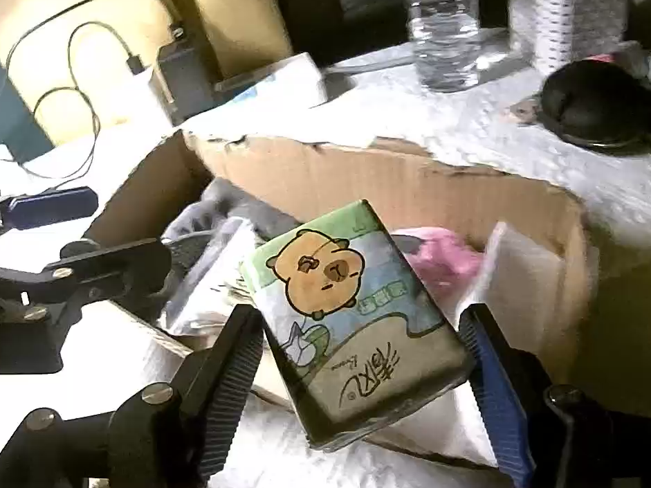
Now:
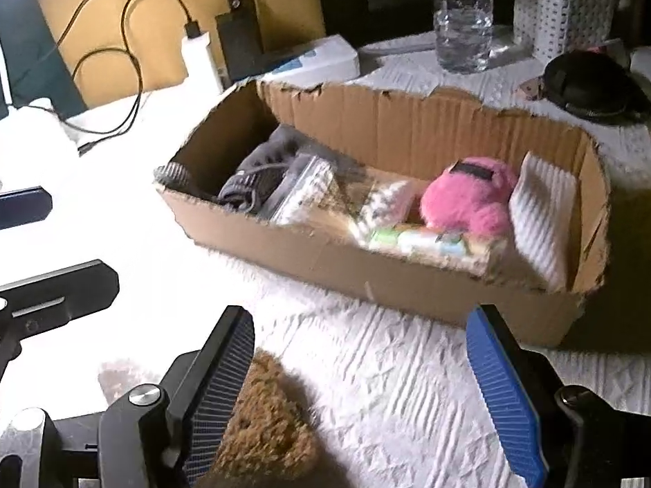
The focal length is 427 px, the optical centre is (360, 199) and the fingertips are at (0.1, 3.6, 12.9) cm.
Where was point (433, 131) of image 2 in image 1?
[377, 192]
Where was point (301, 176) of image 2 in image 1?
[226, 247]
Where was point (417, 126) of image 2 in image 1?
[358, 185]
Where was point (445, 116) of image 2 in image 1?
[388, 174]
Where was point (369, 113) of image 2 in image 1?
[301, 169]
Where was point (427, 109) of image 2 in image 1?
[366, 166]
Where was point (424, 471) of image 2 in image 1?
out of view
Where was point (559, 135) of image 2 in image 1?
[537, 198]
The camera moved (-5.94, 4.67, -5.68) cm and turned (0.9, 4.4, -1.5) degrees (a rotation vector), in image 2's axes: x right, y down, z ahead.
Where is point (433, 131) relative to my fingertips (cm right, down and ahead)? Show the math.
In image 1: (377, 192)
Lens distortion: small
Corrected for the turn = (377, 192) rotated by (-0.9, -4.4, 1.5) degrees = (344, 199)
Disparity in x = 344 - 433 = -89 px
Pixels from centre = 344 - 360 = -16 px
Depth = (focal length * move right - pixels from centre * move ahead) / disparity = (427 * (-5.94) - (-16) * (-5.68)) / (-89) = (-2536.38 - 90.88) / (-89) = -2627.26 / (-89) = 29.5 cm
Right of the camera = (x - centre x) * depth / focal length = (433 - 360) * 29.5 / 427 = 5.0 cm
Down from the camera = (y - centre y) * depth / focal length = (131 - 199) * 29.5 / 427 = -4.7 cm
From the fingertips = (right, down, depth) - fingertips = (5.0, -4.7, 29.5) - (0.1, 3.6, 12.9) = (4.9, -8.3, 16.6) cm
Between the fingers? no
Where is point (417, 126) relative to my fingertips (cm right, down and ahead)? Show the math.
In image 1: (358, 185)
Lens distortion: small
Corrected for the turn = (358, 185) rotated by (-0.9, -4.4, 1.5) degrees = (325, 191)
Disparity in x = 325 - 417 = -92 px
Pixels from centre = 325 - 360 = -35 px
Depth = (focal length * move right - pixels from centre * move ahead) / disparity = (427 * (-5.94) - (-35) * (-5.68)) / (-92) = (-2536.38 - 198.8) / (-92) = -2735.18 / (-92) = 29.7 cm
Right of the camera: about 4.1 cm
Down from the camera: about -5.2 cm
From the fingertips = (right, down, depth) - fingertips = (4.1, -5.2, 29.7) - (0.1, 3.6, 12.9) = (4.0, -8.8, 16.8) cm
Between the fingers? no
